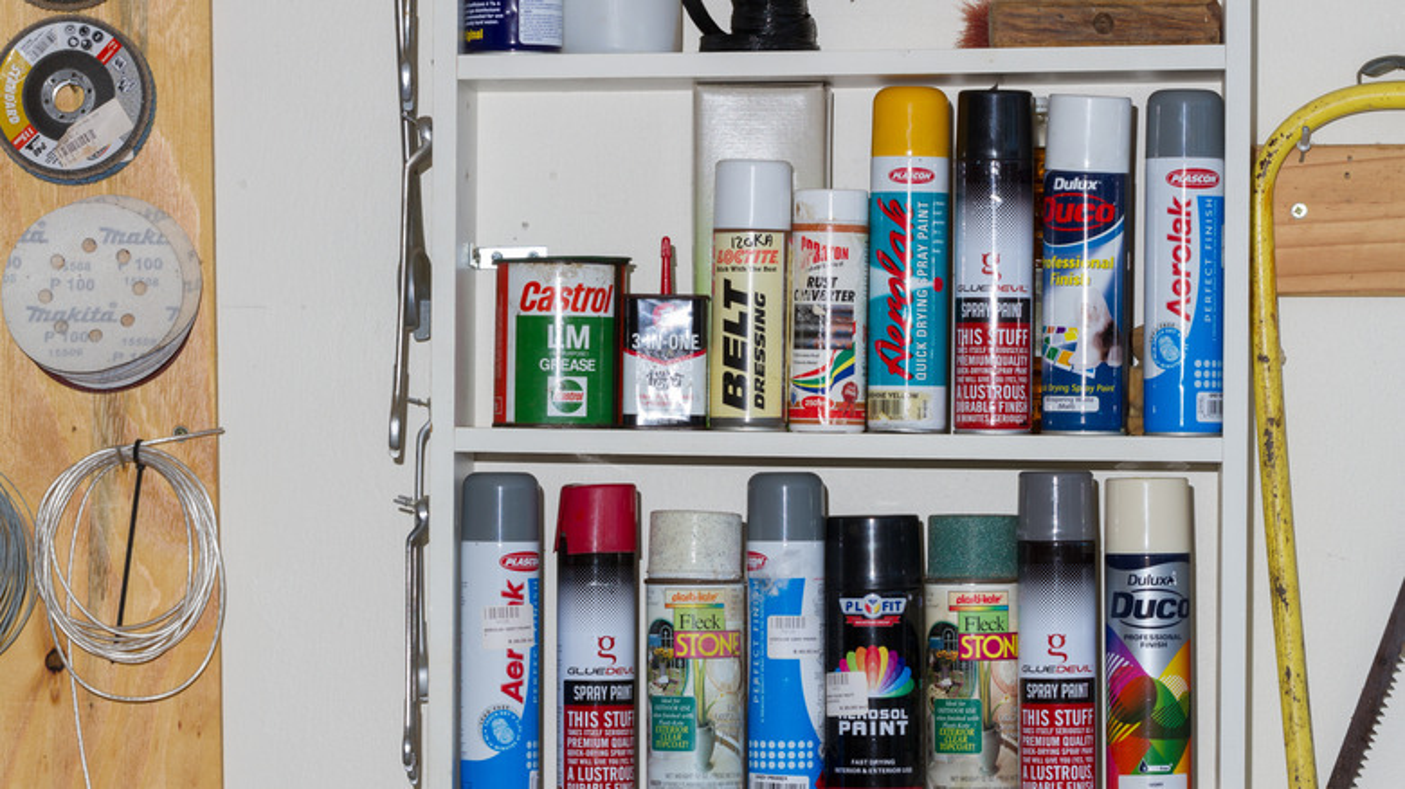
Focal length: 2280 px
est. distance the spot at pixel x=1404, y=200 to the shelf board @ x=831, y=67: 0.5m
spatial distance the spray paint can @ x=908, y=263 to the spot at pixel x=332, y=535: 0.5m
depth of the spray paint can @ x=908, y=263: 1.6m
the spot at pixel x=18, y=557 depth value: 1.8m
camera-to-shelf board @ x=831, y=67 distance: 1.6m
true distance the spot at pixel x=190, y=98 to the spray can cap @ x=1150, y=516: 0.8m
